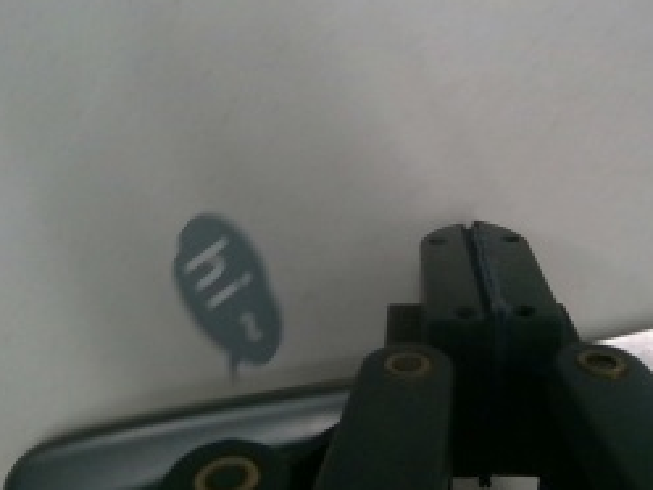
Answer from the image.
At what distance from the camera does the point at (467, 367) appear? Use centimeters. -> Its depth is about 8 centimetres.
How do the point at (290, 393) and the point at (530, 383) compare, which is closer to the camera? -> The point at (530, 383) sits closer.
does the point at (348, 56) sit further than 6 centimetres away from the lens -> Yes.
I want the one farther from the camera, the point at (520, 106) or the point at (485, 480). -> My answer is the point at (520, 106).
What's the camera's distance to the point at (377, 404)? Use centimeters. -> Its depth is about 6 centimetres.
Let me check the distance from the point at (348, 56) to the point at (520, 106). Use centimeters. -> They're about 4 centimetres apart.
